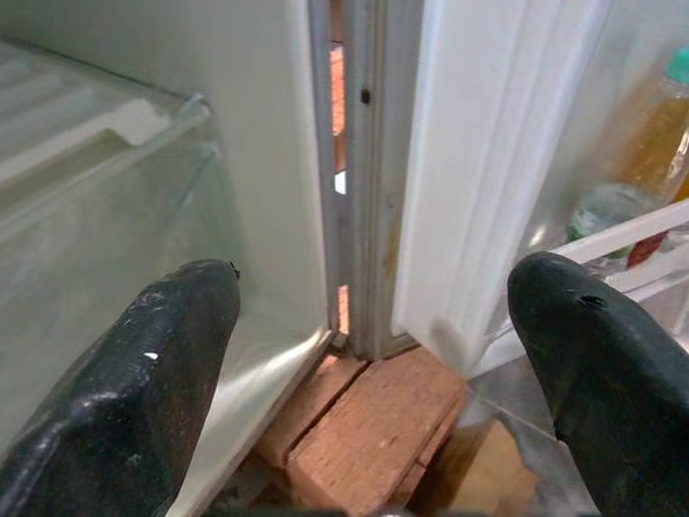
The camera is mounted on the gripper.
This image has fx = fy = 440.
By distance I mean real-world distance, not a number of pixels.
> How long would a straight line from the spot at pixel column 399, row 447 to the spot at pixel column 202, row 114 be? A rough figure will do.
32 cm
> How long would a straight line from the spot at pixel column 248, row 347 to the spot at pixel column 153, row 370 be? A rough figure will do.
36 cm
> How long would a straight line from the spot at pixel column 646, row 442 to the spot at pixel column 237, row 434 be? A rough figure will do.
35 cm
